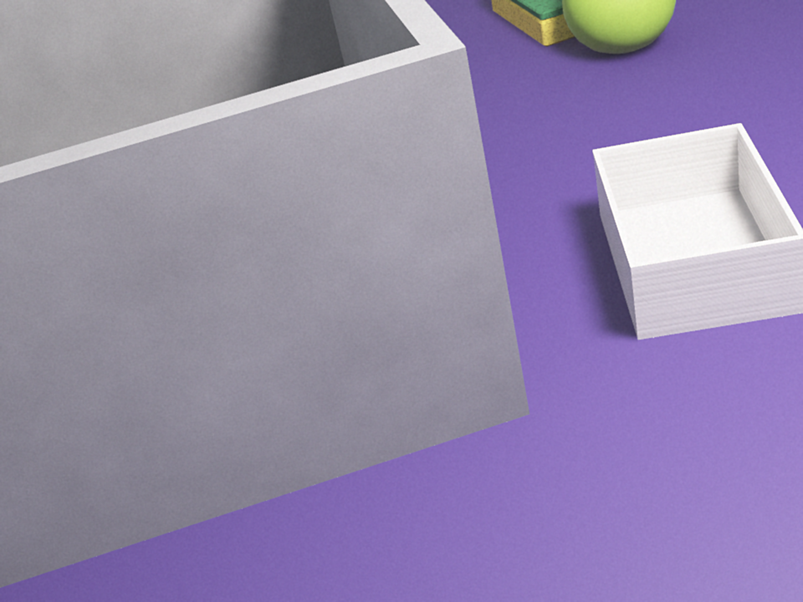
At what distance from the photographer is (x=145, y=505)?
18.38 inches

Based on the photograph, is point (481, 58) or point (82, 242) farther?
point (481, 58)

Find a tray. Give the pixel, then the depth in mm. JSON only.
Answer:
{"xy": [694, 216], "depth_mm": 587}

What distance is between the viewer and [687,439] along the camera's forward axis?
0.462 m

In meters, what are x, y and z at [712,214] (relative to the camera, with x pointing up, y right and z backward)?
(0.044, 0.158, -0.585)

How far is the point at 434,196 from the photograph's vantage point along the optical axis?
16.76 inches

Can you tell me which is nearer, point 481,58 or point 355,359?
point 355,359

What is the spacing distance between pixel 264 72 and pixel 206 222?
0.841 feet

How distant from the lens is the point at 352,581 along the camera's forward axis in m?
0.436

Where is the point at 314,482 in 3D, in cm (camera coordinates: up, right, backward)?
(-7.6, -3.7, -48.3)

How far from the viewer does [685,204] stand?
598mm

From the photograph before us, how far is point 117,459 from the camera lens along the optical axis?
0.452 m

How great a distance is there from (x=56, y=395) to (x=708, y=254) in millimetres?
275

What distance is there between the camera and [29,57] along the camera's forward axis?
0.607 meters

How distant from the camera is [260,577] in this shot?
1.466 feet

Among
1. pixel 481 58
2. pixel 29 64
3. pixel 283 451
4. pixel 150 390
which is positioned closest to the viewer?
pixel 150 390

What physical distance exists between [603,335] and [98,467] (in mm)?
231

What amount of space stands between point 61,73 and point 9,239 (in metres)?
0.250
